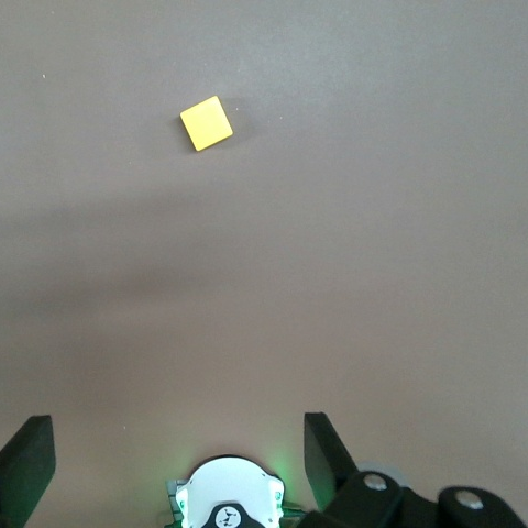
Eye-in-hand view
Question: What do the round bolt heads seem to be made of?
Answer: They seem to be made of metal.

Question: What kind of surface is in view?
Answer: A smooth, plain greyish surface

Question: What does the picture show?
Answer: A small yellow block lies on a plain greyish surface, with dark gripper fingers and a white rounded device with a green glow at the bottom edge.

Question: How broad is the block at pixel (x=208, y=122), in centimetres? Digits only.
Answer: 5.4

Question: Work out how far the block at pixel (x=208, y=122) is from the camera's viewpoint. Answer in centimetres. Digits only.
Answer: 52.1

